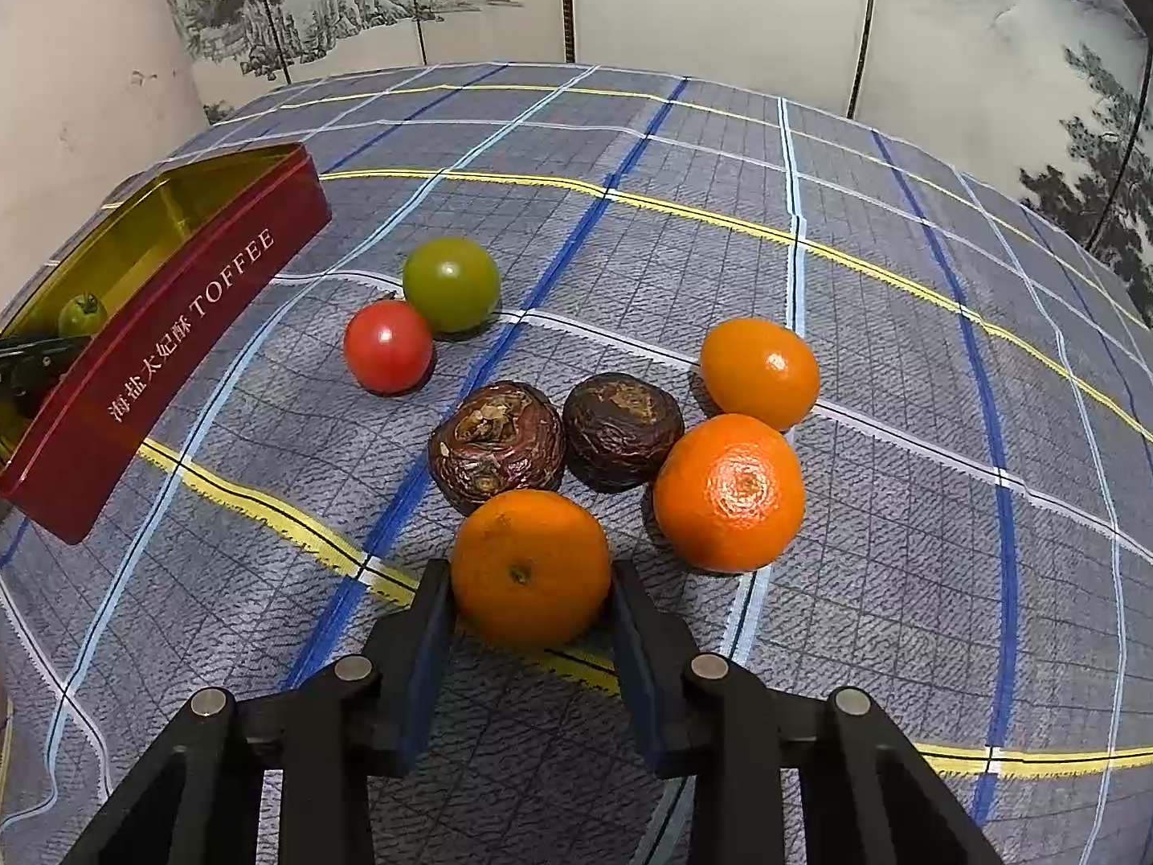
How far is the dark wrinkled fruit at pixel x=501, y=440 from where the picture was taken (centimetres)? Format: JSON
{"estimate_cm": 12.9}
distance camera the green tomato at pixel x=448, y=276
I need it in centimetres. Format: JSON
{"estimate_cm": 16.2}
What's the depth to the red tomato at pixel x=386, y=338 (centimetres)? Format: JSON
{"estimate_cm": 15.3}
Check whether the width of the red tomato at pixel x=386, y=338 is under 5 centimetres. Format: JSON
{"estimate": true}
